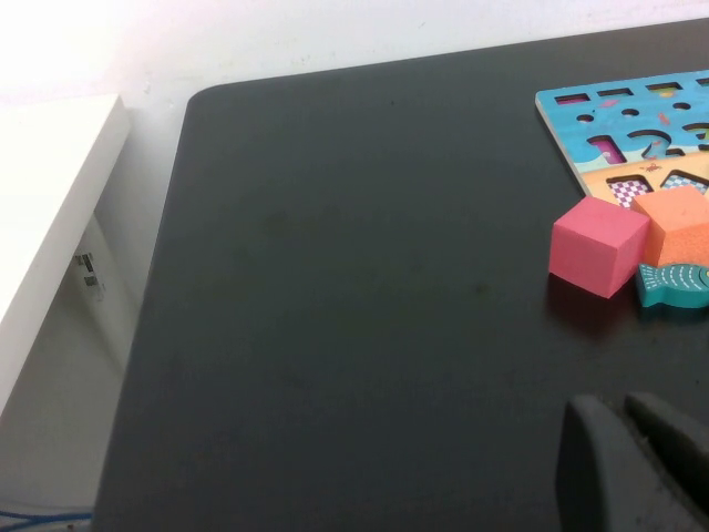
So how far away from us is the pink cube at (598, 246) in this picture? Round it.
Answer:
I'd say 0.35 metres.
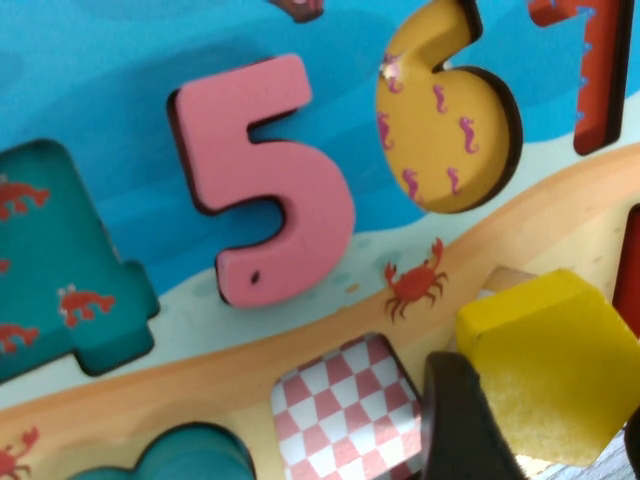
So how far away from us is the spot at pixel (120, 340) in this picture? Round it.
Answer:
I'd say 0.11 metres.
